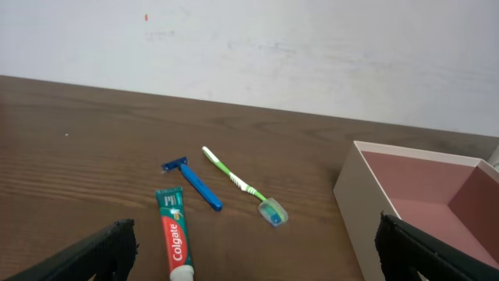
Question: If the toothpaste tube must leave the photo by the nearest side, which way does it travel, left or right?
Answer: Left

Question: Relative to the gripper in the camera image, which side does the toothpaste tube occupy, left or right?
Answer: Left

